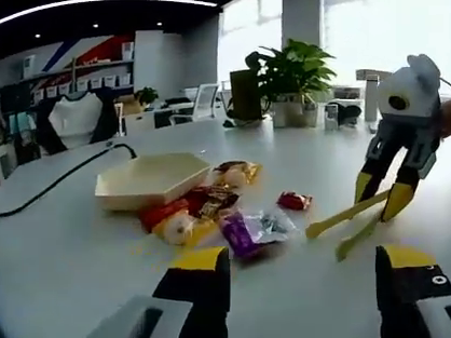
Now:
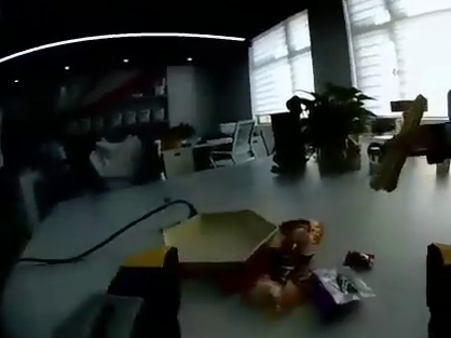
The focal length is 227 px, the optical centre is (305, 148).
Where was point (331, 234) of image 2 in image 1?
[268, 177]
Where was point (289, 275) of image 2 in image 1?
[211, 212]
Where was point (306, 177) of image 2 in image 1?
[260, 132]
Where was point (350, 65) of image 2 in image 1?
[319, 33]
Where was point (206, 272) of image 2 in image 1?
[130, 208]
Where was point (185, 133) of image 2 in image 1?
[148, 97]
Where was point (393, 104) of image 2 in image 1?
[358, 72]
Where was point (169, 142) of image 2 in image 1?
[132, 105]
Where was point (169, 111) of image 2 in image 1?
[135, 76]
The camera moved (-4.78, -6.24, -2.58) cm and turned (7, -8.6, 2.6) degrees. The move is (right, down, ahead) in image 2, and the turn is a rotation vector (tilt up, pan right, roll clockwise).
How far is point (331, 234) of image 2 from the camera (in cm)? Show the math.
Same point in image 1: (268, 177)
Lens distortion: too large to triangulate
Depth by eye ≈ 39.2 cm
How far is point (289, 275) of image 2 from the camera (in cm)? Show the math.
Same point in image 1: (211, 212)
Lens distortion: too large to triangulate
Depth by eye ≈ 27.3 cm
